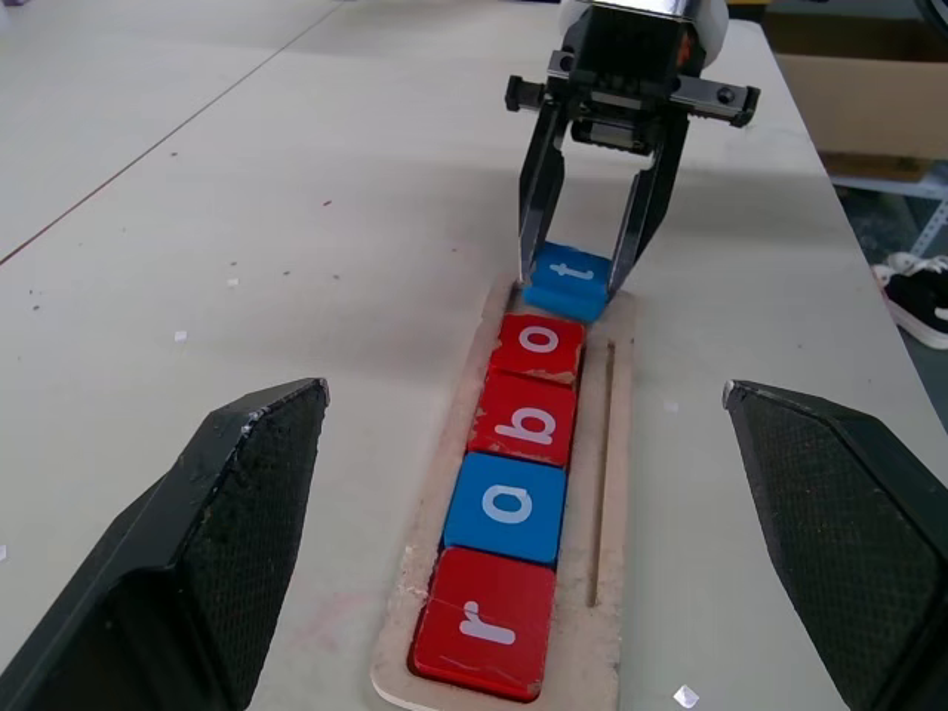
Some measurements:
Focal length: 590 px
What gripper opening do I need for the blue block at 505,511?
roughly 0.031 meters
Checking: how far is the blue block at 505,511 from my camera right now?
roughly 0.166 meters
